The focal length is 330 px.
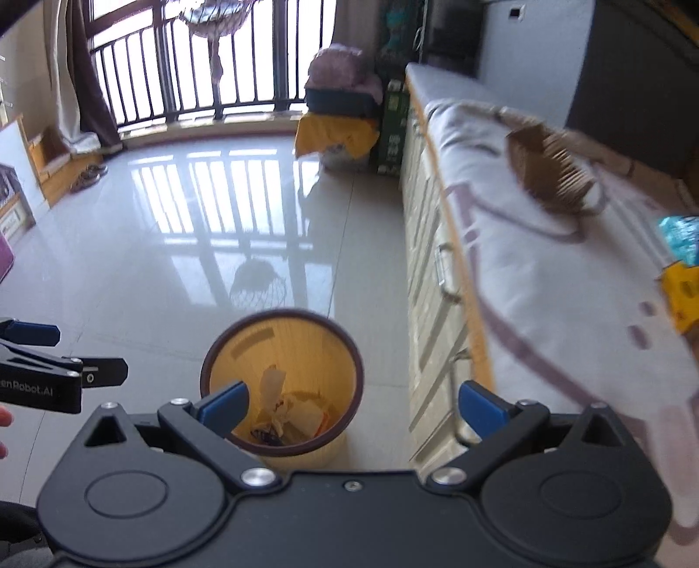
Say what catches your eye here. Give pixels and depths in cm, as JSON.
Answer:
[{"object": "counter", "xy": [546, 279], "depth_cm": 18.7}]

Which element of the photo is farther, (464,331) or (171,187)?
(171,187)

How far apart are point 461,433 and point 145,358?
0.803 metres

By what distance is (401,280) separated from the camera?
0.954 meters

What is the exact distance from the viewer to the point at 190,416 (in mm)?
78

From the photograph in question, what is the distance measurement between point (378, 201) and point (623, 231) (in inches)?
41.66

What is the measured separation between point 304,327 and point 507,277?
1.314 ft

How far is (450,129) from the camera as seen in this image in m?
0.354

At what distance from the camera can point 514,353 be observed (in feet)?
0.511

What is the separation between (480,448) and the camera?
6.6 cm

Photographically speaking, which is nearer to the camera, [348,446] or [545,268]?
[545,268]

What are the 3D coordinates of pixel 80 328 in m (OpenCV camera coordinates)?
(-0.884, 0.079, 0.757)

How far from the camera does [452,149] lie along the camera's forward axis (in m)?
0.322

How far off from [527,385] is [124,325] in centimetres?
100.5

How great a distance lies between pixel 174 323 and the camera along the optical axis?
2.645 feet

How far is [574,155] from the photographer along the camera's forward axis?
0.391 m

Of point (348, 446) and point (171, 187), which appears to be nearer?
point (348, 446)

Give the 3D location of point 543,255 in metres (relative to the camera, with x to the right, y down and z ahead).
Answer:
(0.133, -0.034, 0.203)
